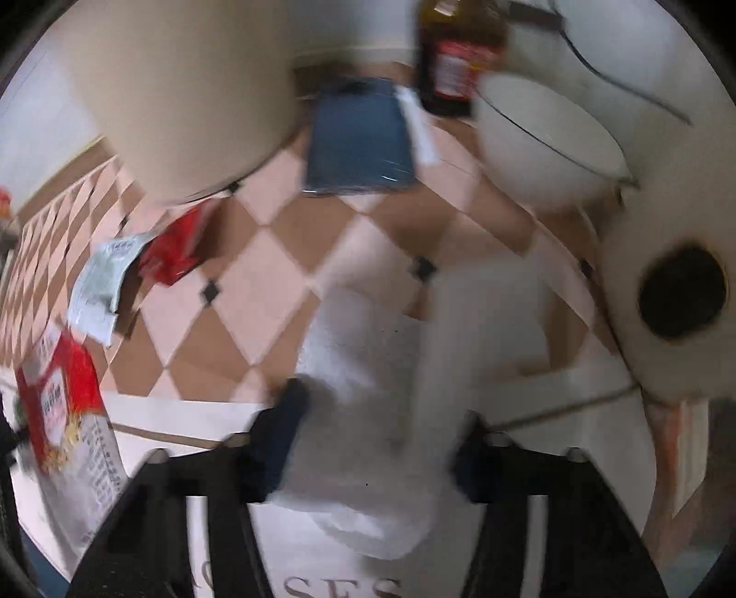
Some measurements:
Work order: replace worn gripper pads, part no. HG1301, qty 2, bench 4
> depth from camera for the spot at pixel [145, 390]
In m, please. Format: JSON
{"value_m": 0.144}
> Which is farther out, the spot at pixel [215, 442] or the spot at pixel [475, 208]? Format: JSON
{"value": "spot at pixel [475, 208]"}
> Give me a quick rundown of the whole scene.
A two-fingered gripper is over a surface with a brown and pale pink diamond pattern, with a white cloth or paper between its fingers. Around it are some packets on the left, a large cream-coloured container and a flat blue item at the back, and a dark bottle and a white bowl towards the right. The picture is fairly blurry.
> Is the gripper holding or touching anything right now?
It appears to have a crumpled white cloth or paper towel between its fingers.
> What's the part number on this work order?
Part no. HG1301
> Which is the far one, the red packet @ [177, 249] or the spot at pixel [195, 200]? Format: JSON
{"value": "spot at pixel [195, 200]"}
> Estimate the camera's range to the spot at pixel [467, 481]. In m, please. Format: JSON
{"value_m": 0.076}
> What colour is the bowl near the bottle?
The bowl is white.
